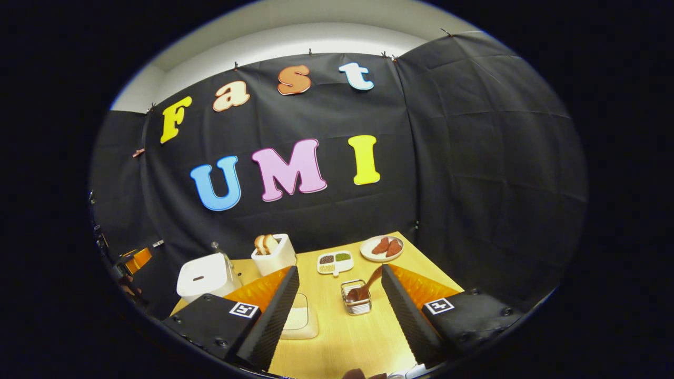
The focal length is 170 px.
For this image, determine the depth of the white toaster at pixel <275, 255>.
57.5 centimeters
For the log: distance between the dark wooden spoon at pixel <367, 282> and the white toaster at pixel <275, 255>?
36.7 centimeters
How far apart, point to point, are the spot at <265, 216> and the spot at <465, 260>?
118.6 centimeters
